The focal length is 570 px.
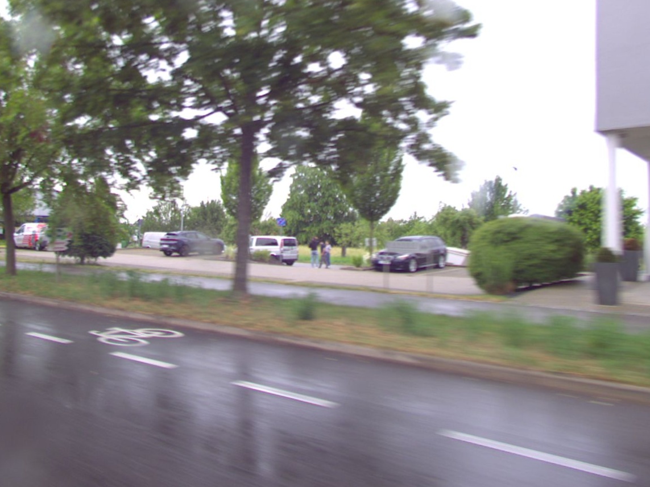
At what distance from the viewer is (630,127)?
1100cm

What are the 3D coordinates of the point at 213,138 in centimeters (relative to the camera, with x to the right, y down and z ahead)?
(-207, -189, 1025)

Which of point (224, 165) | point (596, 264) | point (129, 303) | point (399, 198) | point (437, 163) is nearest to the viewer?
point (129, 303)

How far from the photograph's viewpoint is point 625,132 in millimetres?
11421

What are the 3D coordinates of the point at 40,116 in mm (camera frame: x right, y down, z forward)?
(-5901, -2564, 11113)

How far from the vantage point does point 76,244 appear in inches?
480

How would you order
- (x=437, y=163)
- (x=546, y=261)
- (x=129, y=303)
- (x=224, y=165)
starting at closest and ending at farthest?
(x=129, y=303) → (x=437, y=163) → (x=224, y=165) → (x=546, y=261)

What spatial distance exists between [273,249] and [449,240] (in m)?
11.4

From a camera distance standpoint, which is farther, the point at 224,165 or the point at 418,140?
the point at 224,165

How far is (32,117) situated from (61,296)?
361 cm

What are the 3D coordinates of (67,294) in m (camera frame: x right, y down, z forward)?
(-5.00, 0.97, 10.61)

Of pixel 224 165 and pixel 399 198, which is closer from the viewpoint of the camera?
pixel 224 165

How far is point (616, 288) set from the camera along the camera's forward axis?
12.8 m

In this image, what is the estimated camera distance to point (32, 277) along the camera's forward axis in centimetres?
1498

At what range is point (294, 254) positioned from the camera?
36.9 m

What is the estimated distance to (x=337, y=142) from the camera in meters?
12.0

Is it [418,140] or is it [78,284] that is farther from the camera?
[78,284]

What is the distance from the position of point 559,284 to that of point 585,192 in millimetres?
34824

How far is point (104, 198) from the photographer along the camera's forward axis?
1426cm

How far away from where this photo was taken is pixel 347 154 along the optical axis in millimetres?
10652

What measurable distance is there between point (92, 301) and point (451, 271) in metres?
19.2

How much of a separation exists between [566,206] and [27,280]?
40648 millimetres

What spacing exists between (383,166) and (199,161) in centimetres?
349
